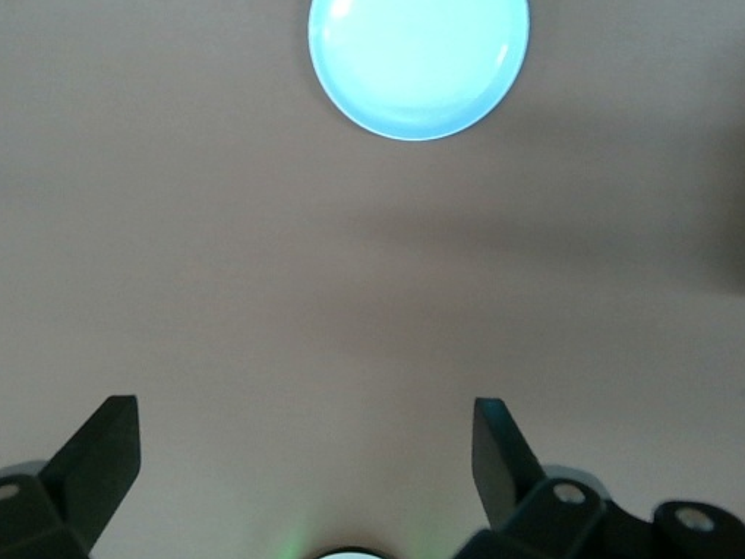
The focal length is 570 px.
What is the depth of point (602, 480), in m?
0.62
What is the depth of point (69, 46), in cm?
52.1
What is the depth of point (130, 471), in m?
0.14
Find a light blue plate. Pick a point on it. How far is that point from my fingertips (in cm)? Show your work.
Where the fingertips would meet: at (305, 430), depth ~ 16.4 cm
Light blue plate: at (419, 5), depth ~ 49.0 cm
Ahead = object depth - fingertip depth = 49.0 - 16.4 = 32.6 cm
Right of the fingertips ~ 7.8 cm
Down from the fingertips ~ -24.5 cm
Distance = sqrt(ahead**2 + right**2 + down**2) = sqrt(32.6**2 + 7.8**2 + (-24.5)**2) = 41.5 cm
